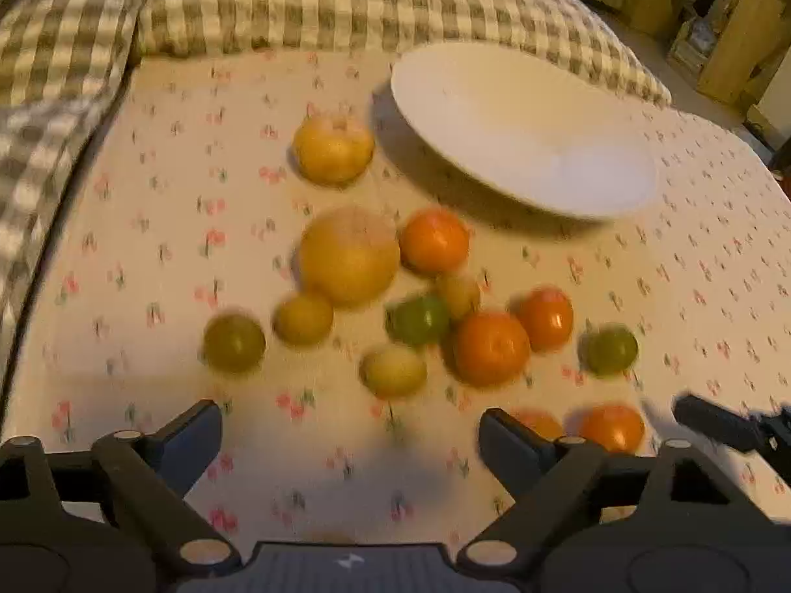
Q1. how wide would u say the small yellow-green fruit located at 393,372 is
In centimetres, please. Answer in JSON.
A1. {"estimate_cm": 3.1}

